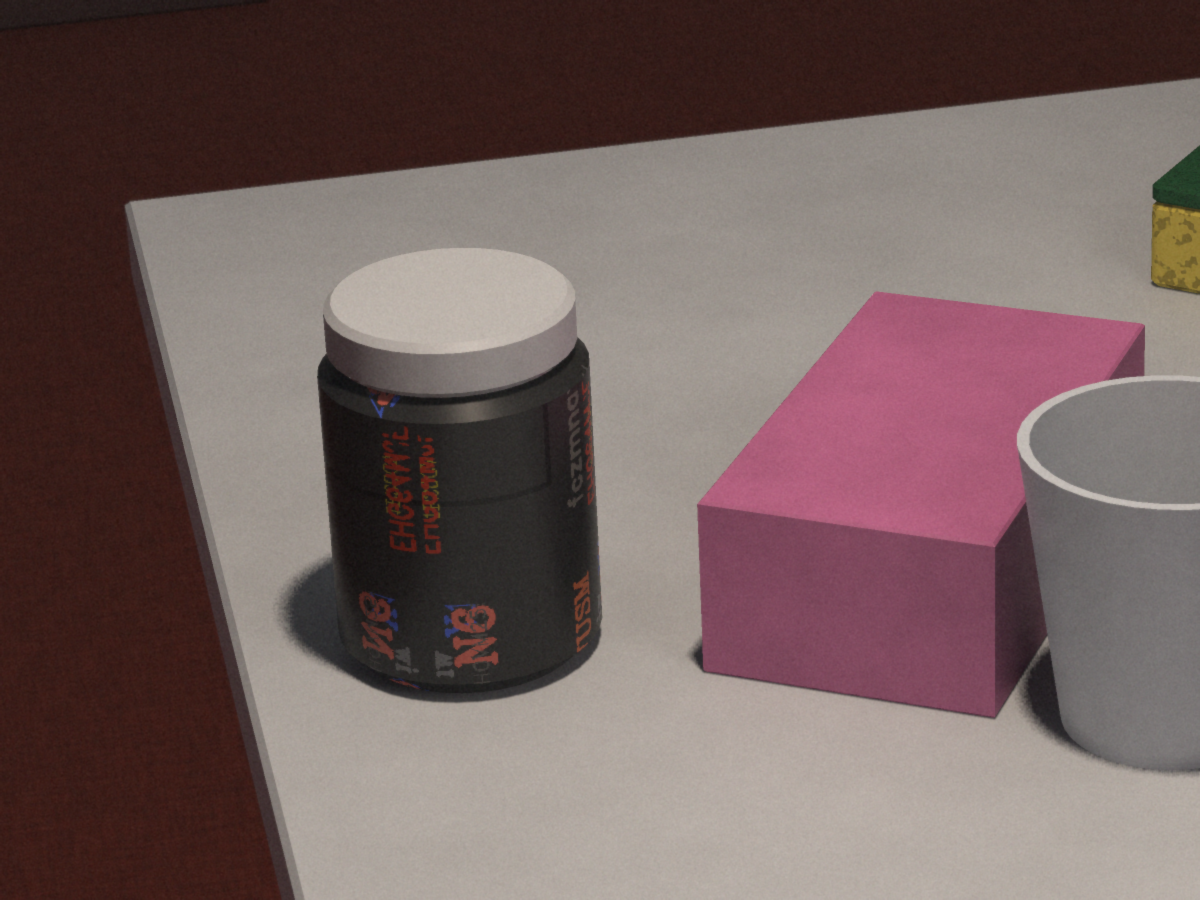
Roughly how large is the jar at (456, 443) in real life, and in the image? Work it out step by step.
Actual span ≈ 11.7 cm
Endpoints: (446, 248), (470, 692)
Span in the image = √((470 − 446)² + (692 − 248)²) = 445 px
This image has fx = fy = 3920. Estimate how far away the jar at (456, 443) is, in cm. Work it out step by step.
Depth = focal length × actual span ÷ span in the image = 3920 × 11.7 ÷ 445 = 103.1 cm
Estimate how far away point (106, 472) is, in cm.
261.7
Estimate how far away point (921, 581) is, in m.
0.993
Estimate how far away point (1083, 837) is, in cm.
95.0
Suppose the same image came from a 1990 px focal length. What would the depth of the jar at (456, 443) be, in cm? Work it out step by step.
Depth = focal length × actual span ÷ span in the image = 1990 × 11.7 ÷ 445 = 52.3 cm
